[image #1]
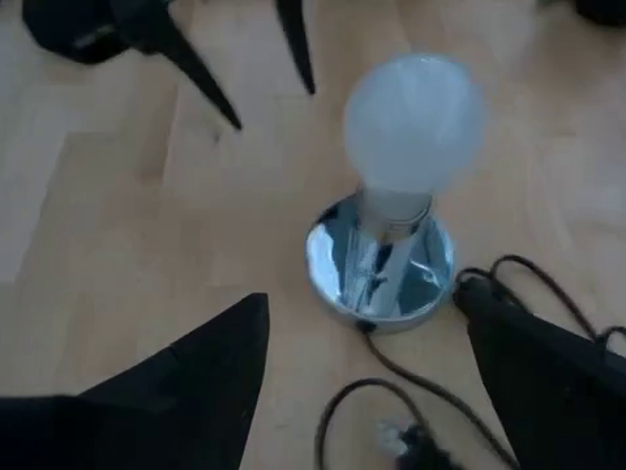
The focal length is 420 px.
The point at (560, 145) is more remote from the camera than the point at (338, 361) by 9 cm.
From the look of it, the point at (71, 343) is 26 cm from the camera.
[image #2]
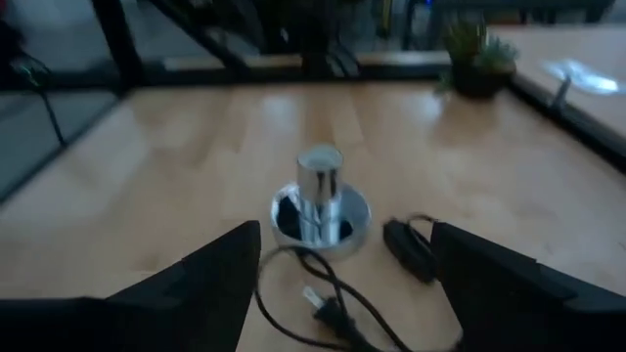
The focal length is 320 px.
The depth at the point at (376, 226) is 31 cm.
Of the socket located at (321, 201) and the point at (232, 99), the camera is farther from the point at (232, 99).
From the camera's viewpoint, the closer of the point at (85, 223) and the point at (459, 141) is the point at (85, 223).
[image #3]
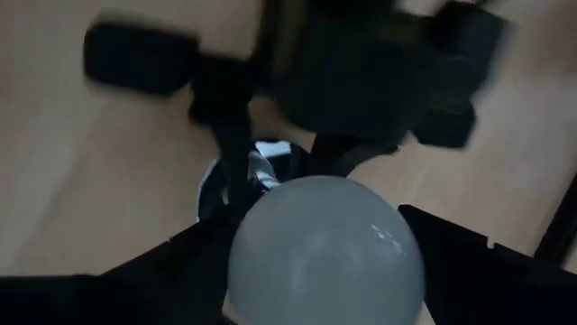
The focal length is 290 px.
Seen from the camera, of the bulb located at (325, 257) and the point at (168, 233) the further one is the point at (168, 233).
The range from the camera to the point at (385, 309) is 8 cm.
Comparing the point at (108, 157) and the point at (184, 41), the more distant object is the point at (108, 157).
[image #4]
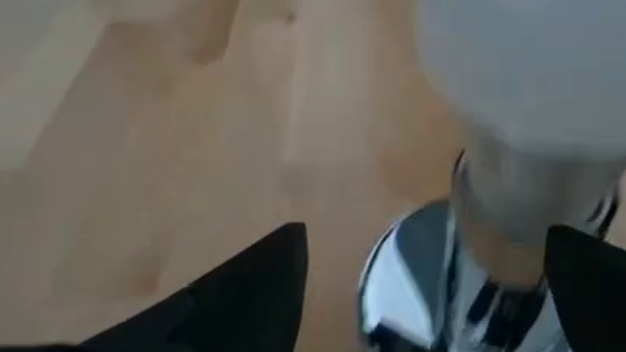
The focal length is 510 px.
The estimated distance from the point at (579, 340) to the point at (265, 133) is 19 cm.
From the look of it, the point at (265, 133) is 26 cm from the camera.
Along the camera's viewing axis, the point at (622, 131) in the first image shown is 35 cm out.
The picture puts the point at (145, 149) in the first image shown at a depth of 34 cm.
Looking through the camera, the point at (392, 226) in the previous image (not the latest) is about 9 cm away.
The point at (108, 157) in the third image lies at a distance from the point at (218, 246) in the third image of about 14 cm.
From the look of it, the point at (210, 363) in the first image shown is 7 cm from the camera.
